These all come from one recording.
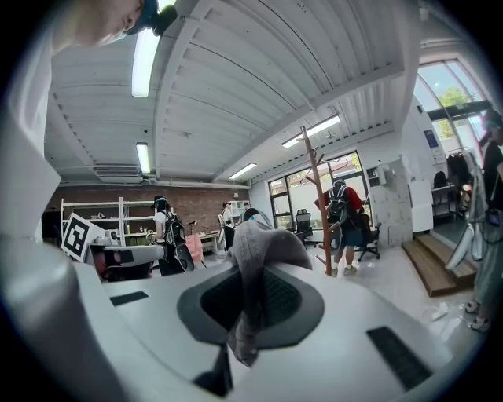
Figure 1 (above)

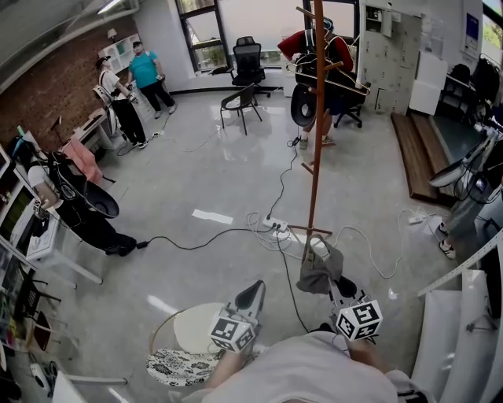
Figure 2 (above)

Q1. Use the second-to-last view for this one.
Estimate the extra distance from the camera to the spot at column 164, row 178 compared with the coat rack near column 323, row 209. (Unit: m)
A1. That's about 2.87 m.

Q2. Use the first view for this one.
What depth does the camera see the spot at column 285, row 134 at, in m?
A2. Depth: 2.51 m.

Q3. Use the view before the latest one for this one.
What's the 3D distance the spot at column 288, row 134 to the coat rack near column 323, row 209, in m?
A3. approx 2.52 m

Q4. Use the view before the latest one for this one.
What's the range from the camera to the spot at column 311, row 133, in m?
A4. About 1.91 m from the camera.

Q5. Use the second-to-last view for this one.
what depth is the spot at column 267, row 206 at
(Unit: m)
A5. That's 5.14 m.

